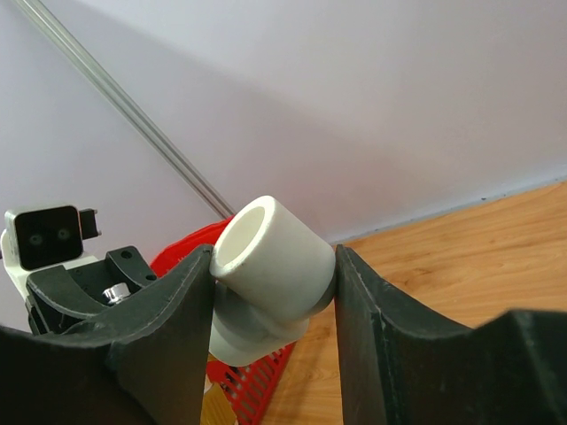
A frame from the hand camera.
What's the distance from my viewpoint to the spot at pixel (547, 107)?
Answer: About 21.3 inches.
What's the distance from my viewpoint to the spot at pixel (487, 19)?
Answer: About 19.8 inches.
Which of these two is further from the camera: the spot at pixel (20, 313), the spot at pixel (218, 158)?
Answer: The spot at pixel (218, 158).
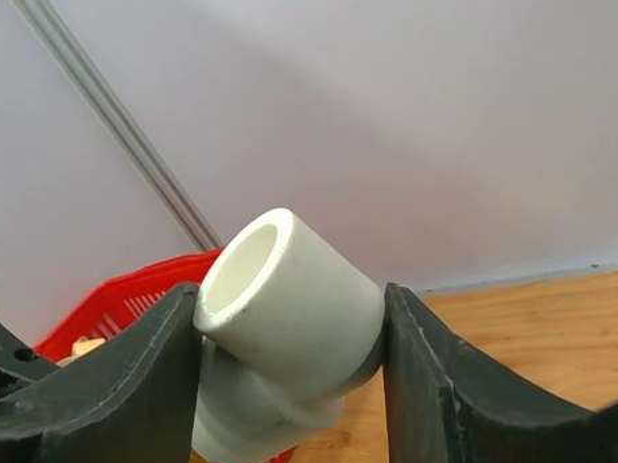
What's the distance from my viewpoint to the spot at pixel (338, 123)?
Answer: About 29.4 inches.
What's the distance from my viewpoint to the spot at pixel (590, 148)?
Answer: About 24.4 inches.
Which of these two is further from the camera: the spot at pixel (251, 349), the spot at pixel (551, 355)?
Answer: The spot at pixel (551, 355).
